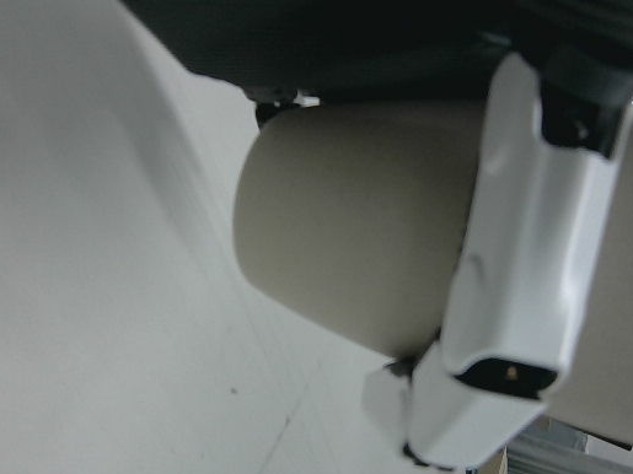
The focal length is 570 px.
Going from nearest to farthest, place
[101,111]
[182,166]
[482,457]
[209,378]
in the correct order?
[482,457] → [101,111] → [182,166] → [209,378]

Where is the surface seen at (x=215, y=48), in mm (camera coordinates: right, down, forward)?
(-16, -31, 93)

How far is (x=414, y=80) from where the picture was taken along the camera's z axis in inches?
3.86

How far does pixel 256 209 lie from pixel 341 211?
24 millimetres

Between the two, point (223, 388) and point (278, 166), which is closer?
point (278, 166)

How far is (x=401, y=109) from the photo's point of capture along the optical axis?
11.6 cm

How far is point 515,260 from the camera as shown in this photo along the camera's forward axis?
7.2cm

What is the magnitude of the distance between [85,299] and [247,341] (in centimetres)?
15.1

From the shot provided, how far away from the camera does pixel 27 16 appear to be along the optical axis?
0.236 meters

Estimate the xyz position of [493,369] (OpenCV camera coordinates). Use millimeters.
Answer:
(25, 18, 78)

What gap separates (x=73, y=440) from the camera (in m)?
0.290

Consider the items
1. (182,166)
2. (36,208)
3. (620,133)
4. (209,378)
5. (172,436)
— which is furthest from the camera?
(209,378)

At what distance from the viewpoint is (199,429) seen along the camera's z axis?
379mm

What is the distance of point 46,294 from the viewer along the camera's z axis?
0.264 metres

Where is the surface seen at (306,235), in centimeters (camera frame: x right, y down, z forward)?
(-0.2, 0.0, 12.0)

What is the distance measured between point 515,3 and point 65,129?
0.237 metres

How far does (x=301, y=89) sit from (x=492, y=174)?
0.147 feet

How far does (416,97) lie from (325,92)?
19mm

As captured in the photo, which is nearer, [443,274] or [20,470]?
[443,274]

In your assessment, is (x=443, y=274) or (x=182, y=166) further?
(x=182, y=166)

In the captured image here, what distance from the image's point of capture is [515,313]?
0.238 feet

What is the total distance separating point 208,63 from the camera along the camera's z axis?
0.098 m
